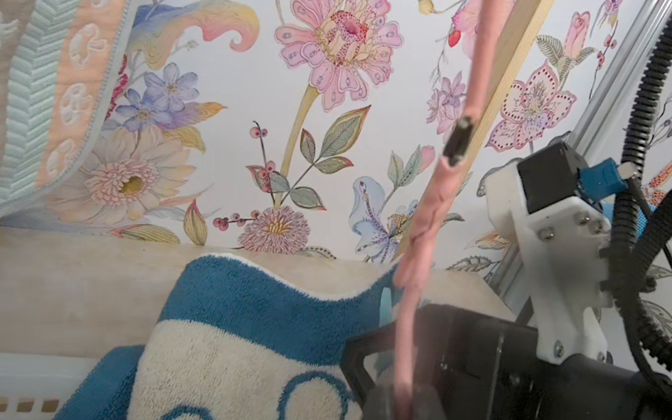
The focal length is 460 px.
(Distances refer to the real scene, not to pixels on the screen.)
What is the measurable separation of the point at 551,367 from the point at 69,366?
0.802 ft

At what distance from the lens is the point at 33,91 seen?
1.081ft

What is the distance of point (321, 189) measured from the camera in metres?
0.616

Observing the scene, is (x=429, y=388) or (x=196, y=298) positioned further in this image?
(x=196, y=298)

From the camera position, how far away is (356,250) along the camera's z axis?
698 mm

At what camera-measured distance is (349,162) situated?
61.0 centimetres

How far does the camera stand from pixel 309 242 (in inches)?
25.79

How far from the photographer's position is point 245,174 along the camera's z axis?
564mm

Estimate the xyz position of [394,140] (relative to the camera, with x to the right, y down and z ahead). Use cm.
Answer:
(8.3, -9.1, 62.0)

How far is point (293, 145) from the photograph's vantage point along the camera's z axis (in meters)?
0.568

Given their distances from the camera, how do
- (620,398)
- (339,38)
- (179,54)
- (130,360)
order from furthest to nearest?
(339,38)
(179,54)
(130,360)
(620,398)

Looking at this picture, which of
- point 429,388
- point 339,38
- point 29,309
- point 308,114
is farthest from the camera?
point 308,114

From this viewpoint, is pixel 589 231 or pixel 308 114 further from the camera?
pixel 308 114

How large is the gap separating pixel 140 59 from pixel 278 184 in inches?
7.94

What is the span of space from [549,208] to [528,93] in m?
0.555

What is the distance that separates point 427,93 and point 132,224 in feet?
1.250

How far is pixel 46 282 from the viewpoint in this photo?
46.4 centimetres

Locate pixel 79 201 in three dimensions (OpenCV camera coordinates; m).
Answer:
(-0.254, -0.012, 0.514)

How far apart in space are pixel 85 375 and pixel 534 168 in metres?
0.254

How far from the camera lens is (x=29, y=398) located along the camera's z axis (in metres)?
0.274

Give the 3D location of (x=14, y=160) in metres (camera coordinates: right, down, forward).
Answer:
(-0.210, -0.034, 0.342)

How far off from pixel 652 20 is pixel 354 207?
0.567 m

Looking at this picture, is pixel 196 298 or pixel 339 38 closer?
pixel 196 298
